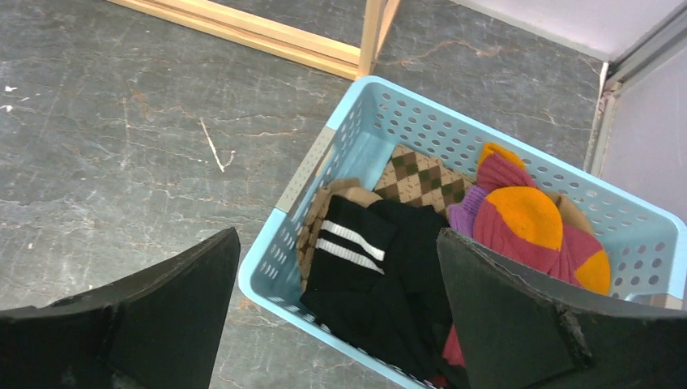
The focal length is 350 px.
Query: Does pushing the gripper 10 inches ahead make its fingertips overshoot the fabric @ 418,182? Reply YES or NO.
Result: YES.
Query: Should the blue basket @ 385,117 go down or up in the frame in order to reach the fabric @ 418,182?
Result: down
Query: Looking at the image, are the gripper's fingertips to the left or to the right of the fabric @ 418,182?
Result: left
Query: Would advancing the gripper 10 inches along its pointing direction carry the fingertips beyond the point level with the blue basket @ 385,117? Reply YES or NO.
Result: YES.
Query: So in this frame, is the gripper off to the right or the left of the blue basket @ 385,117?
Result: left
